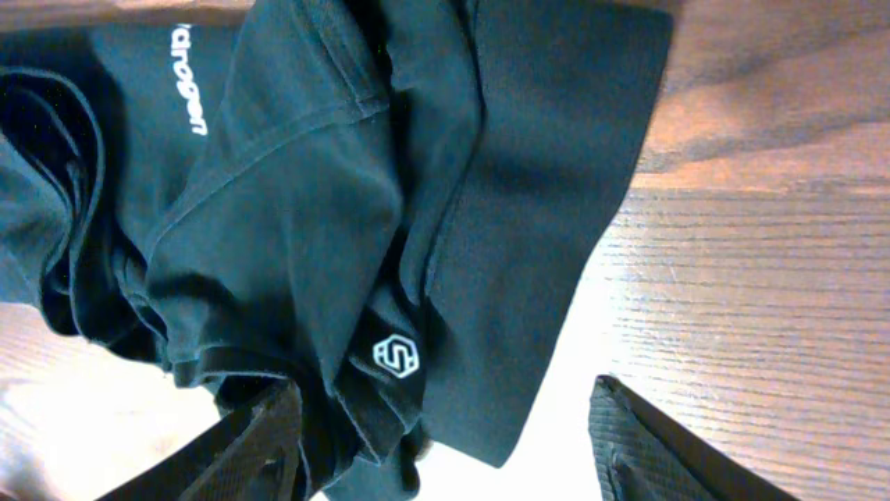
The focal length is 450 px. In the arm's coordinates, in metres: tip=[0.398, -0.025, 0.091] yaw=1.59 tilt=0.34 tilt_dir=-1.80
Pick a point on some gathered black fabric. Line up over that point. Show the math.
Gathered black fabric: at (313, 185)
Going straight down, the gripper lands at: (517, 263)
Gap right in the picture: about -0.084 m
Gap up in the picture: about 0.027 m
Picture right, in the arm's axes = (cos(yaw), sin(yaw)) = (cos(1.59), sin(1.59)) = (-0.019, 1.000)
Picture up, in the arm's axes = (-sin(yaw), cos(yaw)) = (-1.000, -0.019)
Move = gap right * picture right + gap up * picture up = -0.084 * (-0.019, 1.000) + 0.027 * (-1.000, -0.019) = (-0.025, -0.085) m
New position = tip + move = (0.398, -0.025) + (-0.025, -0.085) = (0.373, -0.110) m
Length of the move = sqrt((-0.025)^2 + (-0.085)^2) = 0.089 m
Lined up to begin with (within 0.02 m)? 0.089 >= 0.02, so no
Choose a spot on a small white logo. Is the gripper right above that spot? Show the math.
Small white logo: at (397, 356)
Going straight down, the gripper lands at: (517, 263)
Gap right in the picture: about -0.042 m
Gap up in the picture: about -0.035 m
Picture right, in the arm's axes = (cos(yaw), sin(yaw)) = (cos(1.59), sin(1.59)) = (-0.019, 1.000)
Picture up, in the arm's axes = (-sin(yaw), cos(yaw)) = (-1.000, -0.019)
Move = gap right * picture right + gap up * picture up = -0.042 * (-0.019, 1.000) + (-0.035) * (-1.000, -0.019) = (0.036, -0.041) m
New position = tip + move = (0.398, -0.025) + (0.036, -0.041) = (0.434, -0.066) m
Length of the move = sqrt(0.036^2 + (-0.041)^2) = 0.055 m
Lined up (within 0.02 m)? 0.055 >= 0.02, so no
